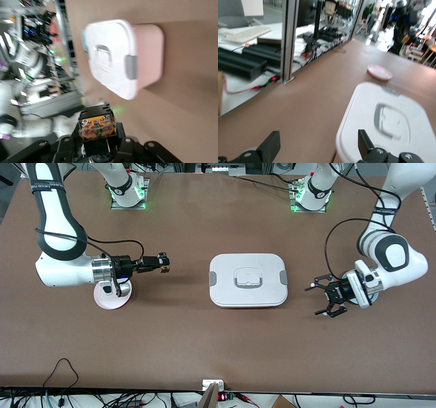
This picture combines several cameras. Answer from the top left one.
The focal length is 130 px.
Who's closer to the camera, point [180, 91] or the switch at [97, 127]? switch at [97, 127]
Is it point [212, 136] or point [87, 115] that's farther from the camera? point [212, 136]
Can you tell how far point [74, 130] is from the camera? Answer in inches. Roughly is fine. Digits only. 5
